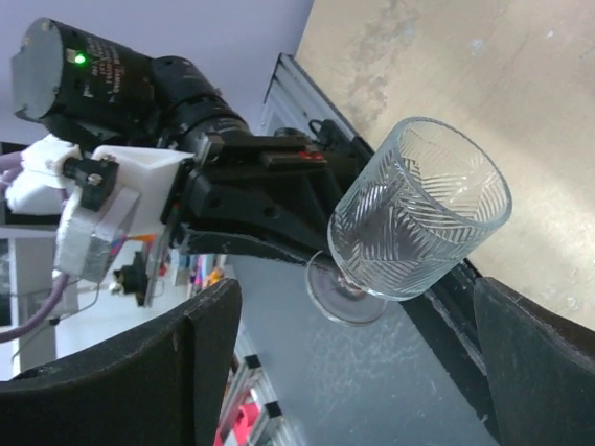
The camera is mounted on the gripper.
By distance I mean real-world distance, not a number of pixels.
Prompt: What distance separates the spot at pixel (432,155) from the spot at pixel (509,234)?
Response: About 27.2 centimeters

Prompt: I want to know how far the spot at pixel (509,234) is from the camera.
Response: About 43.2 centimeters

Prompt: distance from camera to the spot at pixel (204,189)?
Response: About 25.2 centimeters

